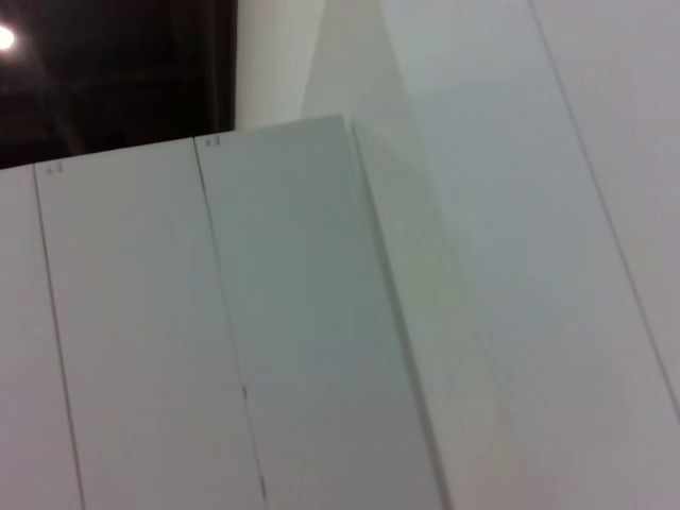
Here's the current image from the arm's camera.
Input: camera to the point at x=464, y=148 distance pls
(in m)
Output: 0.95 metres
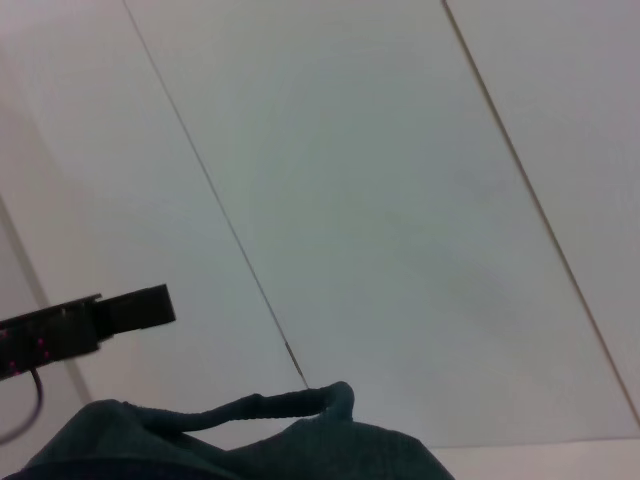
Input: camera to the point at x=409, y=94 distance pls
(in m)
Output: 0.52 metres
